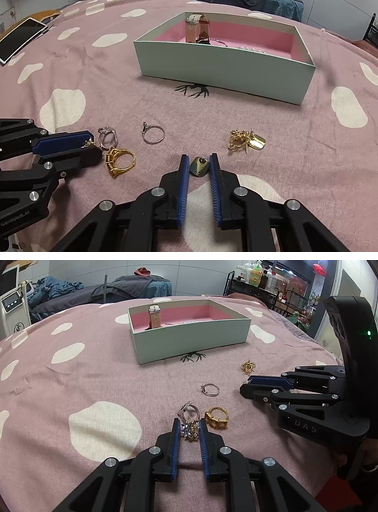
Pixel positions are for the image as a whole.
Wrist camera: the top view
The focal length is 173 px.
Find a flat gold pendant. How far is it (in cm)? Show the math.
Pixel: (199, 167)
Edge pixels: (199, 156), (199, 177)
Span in pixels = 177 - 156 = 21 px
True span ≈ 1.5 cm
Distance = focal length × true span / span in pixels = 173 × 1.5 / 21 = 12.4 cm
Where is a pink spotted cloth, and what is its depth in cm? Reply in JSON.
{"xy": [299, 140], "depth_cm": 13.3}
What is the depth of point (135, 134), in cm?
14.2
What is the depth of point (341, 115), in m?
0.15
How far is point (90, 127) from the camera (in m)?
0.14
